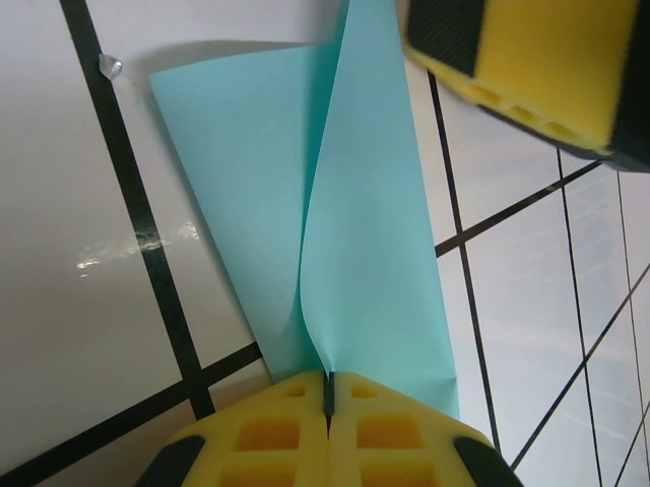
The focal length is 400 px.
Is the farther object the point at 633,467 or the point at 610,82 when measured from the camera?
the point at 633,467

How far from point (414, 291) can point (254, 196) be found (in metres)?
0.059

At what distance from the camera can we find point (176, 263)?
7.6 centimetres

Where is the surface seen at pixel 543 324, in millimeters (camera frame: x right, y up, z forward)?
(102, -36, 184)

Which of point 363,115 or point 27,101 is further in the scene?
point 363,115

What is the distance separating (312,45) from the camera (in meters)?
0.097

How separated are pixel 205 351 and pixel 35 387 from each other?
0.091ft

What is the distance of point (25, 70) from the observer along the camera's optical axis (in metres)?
0.061

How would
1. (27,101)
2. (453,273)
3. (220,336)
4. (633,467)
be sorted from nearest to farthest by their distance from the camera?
(27,101)
(220,336)
(453,273)
(633,467)

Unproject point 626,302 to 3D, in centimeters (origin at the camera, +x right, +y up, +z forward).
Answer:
(21.0, -4.0, 27.6)

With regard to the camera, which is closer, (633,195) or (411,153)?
(411,153)

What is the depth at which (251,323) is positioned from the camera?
86mm

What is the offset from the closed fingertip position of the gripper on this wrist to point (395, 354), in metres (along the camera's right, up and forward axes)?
(0.019, 0.004, 0.019)

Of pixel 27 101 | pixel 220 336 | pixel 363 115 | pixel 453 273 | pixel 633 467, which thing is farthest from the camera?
pixel 633 467

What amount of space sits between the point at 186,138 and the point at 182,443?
2.11 inches

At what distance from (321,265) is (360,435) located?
4.0cm

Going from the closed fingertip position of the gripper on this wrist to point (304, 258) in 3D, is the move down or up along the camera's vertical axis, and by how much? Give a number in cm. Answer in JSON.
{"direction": "up", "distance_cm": 3.1}

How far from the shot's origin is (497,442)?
15.5cm

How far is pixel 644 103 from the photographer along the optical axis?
3.94 inches

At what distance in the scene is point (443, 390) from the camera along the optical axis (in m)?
0.128

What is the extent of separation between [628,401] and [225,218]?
0.321 m

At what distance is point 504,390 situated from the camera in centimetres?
15.9

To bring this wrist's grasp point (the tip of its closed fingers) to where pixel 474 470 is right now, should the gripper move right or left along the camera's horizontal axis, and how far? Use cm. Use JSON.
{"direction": "right", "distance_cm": 1.9}

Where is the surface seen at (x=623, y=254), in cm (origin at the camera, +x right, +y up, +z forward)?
(20.5, -0.6, 27.2)

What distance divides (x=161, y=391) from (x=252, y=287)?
0.026m

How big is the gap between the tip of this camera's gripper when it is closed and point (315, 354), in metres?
0.009

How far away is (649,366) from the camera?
31.5cm
